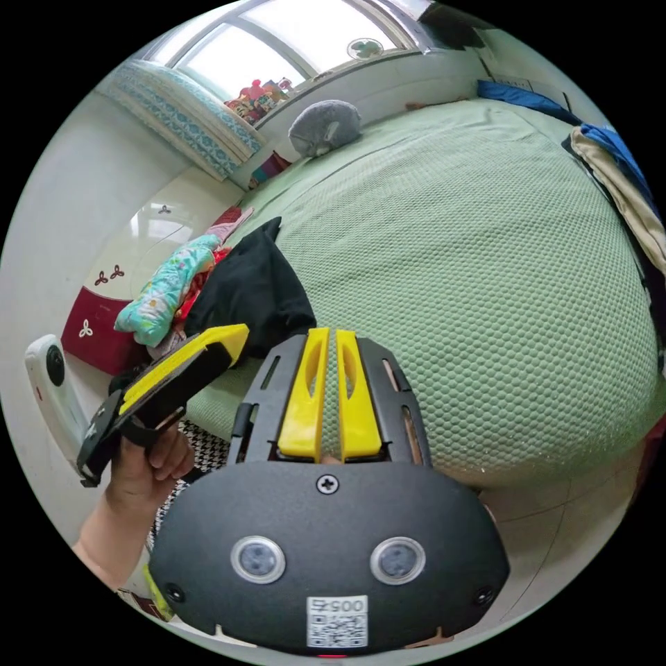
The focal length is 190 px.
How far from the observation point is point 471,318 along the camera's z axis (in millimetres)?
144

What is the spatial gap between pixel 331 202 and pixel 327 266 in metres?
0.212

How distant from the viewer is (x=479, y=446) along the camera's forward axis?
11.0 cm

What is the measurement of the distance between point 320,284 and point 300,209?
1.062 feet

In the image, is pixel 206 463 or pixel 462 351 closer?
pixel 462 351

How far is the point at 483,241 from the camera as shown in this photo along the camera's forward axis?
0.157 m

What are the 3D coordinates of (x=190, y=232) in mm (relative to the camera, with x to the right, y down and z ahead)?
(-945, -683, 950)

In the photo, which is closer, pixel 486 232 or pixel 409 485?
pixel 409 485

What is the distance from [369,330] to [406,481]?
16.5 cm

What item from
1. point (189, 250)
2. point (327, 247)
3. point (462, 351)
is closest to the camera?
point (462, 351)

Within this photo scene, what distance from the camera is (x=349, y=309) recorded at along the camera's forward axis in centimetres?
22.9

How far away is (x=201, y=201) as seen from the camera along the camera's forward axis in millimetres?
1011

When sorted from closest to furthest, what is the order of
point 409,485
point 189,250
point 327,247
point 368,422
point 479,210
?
point 409,485 < point 368,422 < point 479,210 < point 327,247 < point 189,250

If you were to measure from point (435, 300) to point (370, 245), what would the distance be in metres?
0.133

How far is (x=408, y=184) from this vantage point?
0.863 feet

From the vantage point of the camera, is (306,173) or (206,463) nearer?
(206,463)

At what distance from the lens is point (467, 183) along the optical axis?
7.49 inches

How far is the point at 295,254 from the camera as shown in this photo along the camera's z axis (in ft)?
1.152

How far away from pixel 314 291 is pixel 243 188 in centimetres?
177.1

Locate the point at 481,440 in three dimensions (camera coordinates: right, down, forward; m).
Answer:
(0.113, 0.080, 0.110)

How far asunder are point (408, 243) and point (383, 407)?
0.217 metres

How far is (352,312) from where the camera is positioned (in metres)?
0.225

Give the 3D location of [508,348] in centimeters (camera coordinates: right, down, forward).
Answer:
(13.8, 1.0, 11.6)
